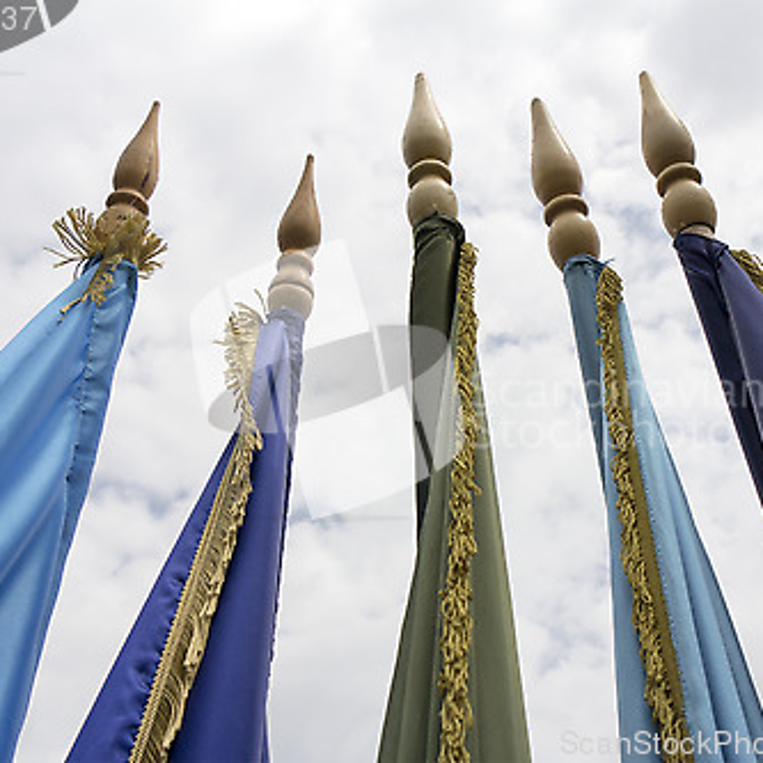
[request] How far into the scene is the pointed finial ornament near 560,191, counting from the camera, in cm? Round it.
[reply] 122 cm
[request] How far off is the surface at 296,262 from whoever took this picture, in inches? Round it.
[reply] 47 in
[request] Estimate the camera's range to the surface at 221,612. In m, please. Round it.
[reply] 0.90 m
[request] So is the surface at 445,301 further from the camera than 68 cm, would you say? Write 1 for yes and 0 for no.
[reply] 1
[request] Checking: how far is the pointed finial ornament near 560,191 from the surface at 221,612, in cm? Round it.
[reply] 60 cm
